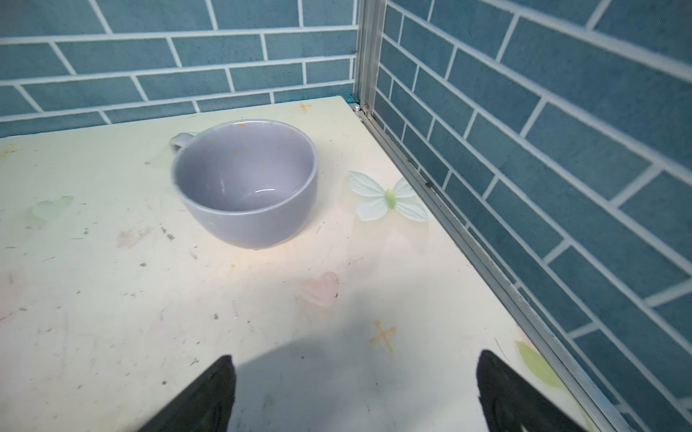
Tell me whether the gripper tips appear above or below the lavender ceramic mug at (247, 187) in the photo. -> In the photo, the gripper tips are below the lavender ceramic mug at (247, 187).
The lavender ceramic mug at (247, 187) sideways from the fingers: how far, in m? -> 0.111 m to the left, more or less.
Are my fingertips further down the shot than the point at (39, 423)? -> No.
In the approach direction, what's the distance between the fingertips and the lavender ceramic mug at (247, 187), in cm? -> Looks like 19.5 cm.
